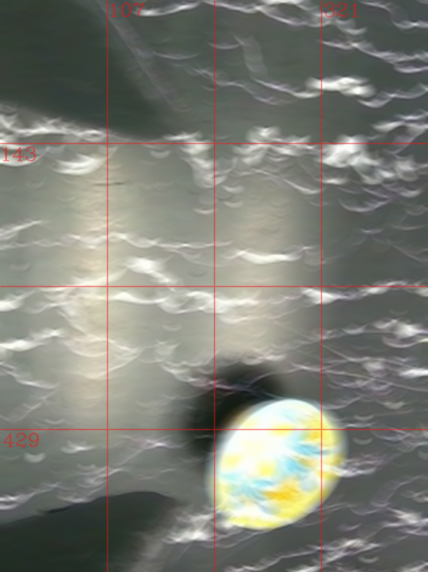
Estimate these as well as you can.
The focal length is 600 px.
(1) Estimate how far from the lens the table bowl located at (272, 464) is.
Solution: I'd say 54.3 cm.
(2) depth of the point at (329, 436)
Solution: Maybe 51.2 cm.
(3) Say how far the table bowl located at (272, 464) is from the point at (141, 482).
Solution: Roughly 12.0 cm.
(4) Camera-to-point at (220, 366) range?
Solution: 51.6 cm from the camera.
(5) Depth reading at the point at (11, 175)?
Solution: I'd say 42.5 cm.
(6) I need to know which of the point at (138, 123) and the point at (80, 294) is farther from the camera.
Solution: The point at (80, 294) is farther.
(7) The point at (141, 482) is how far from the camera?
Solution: Approximately 51.8 cm.
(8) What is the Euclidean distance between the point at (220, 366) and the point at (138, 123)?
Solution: Estimated: 39.2 cm.
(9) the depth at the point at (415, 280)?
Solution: Its depth is about 56.4 cm.
